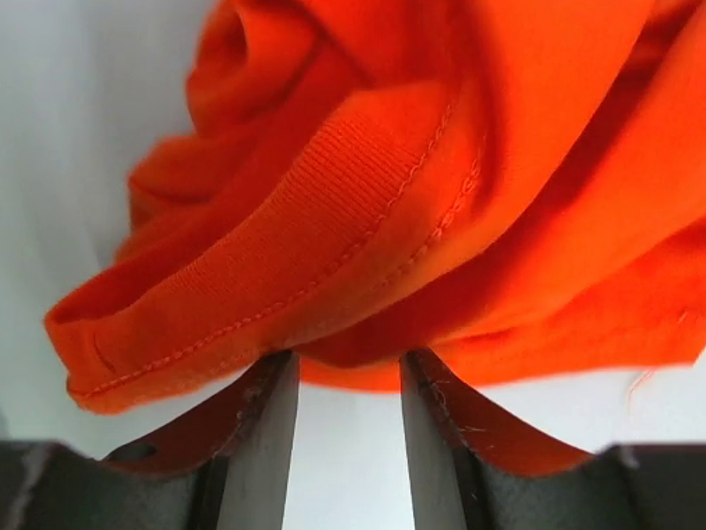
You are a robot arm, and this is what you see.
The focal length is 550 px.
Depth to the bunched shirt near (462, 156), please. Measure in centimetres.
Approximately 10.4 centimetres.

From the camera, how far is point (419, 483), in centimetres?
11.3 centimetres or so.

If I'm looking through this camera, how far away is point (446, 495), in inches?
Its depth is about 3.2 inches.

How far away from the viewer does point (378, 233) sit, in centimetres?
10.7 centimetres.

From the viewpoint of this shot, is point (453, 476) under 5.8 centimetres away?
No

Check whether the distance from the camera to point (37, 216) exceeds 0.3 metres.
No

